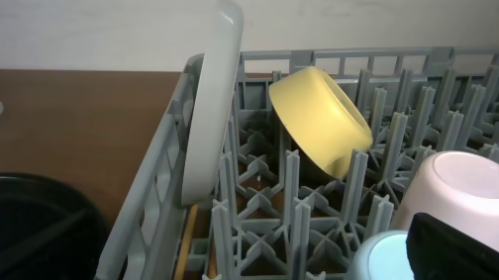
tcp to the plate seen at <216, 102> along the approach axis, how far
12.7 cm
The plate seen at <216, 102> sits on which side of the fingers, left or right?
left
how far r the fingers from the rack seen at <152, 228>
15.9 cm
